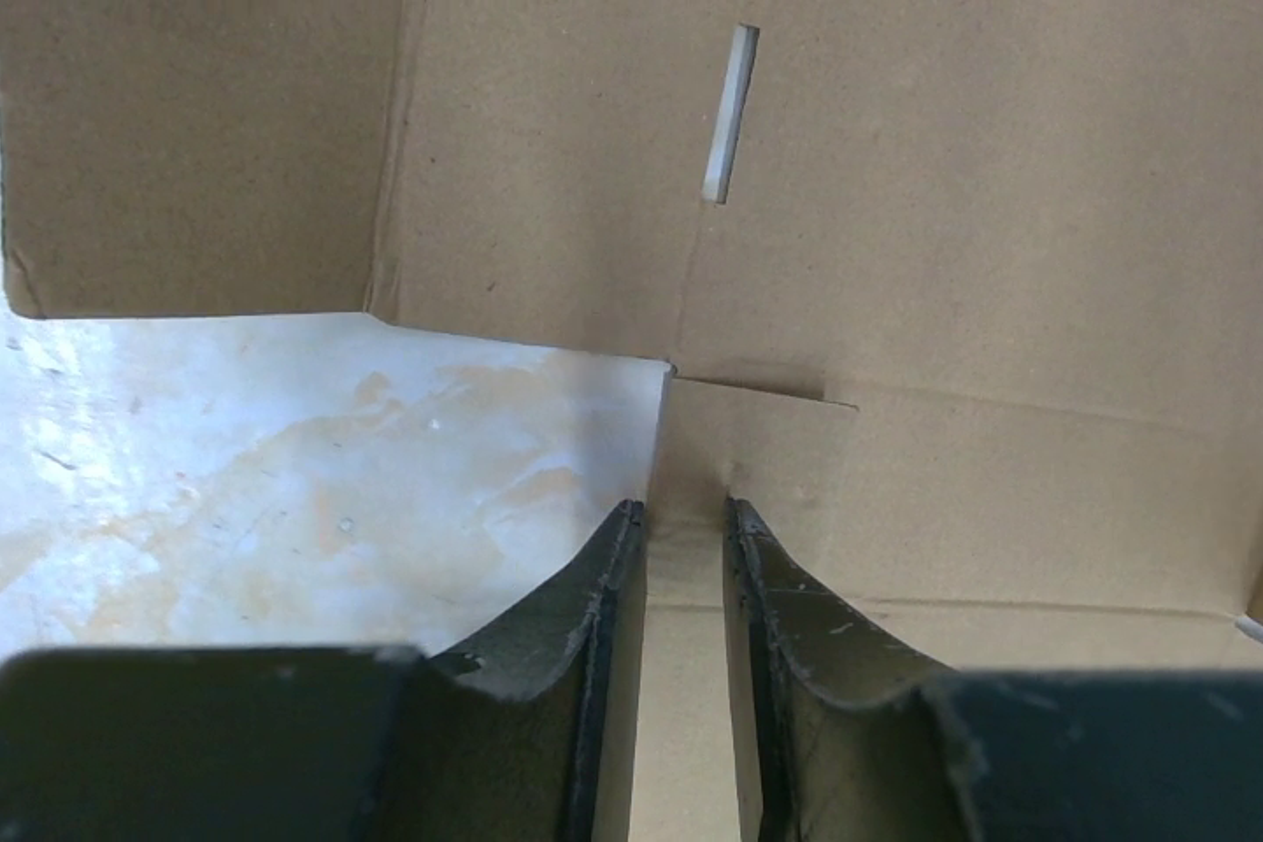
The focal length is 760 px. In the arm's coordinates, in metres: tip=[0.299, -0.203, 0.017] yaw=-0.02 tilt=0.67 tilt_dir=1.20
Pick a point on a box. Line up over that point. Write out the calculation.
Box: pixel (1023, 307)
Going straight down, the gripper lands at: (674, 509)
Error right in the image ~ 0.078 m
Error up in the image ~ 0.040 m
Image right, in the arm's axes = (cos(yaw), sin(yaw)) = (cos(-0.02), sin(-0.02)) = (1.000, -0.020)
Image up, in the arm's axes = (-sin(yaw), cos(yaw)) = (0.020, 1.000)
Move = error right * image right + error up * image up = 0.078 * (1.000, -0.020) + 0.040 * (0.020, 1.000) = (0.079, 0.038) m
Target = tip + move = (0.299, -0.203) + (0.079, 0.038) = (0.378, -0.165) m
Length of the move = sqrt(0.079**2 + 0.038**2) = 0.088 m
Lined up to begin with (within 0.02 m)? 0.088 >= 0.02, so no
